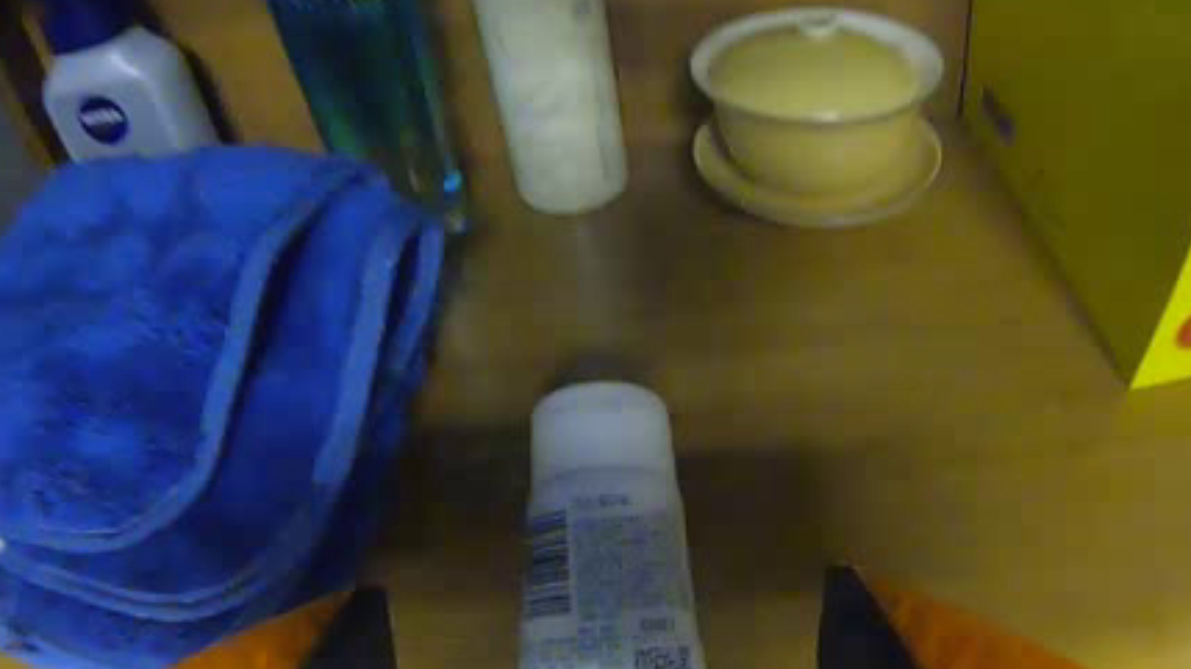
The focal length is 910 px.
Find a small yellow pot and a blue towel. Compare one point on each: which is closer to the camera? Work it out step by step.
Small yellow pot: pixel (817, 79), depth ≈ 27.9 cm
Blue towel: pixel (140, 412), depth ≈ 19.3 cm
Depths: 19.3 < 27.9
Closer: blue towel
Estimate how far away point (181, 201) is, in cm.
24.1
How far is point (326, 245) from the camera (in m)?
0.230
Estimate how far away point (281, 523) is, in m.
0.192
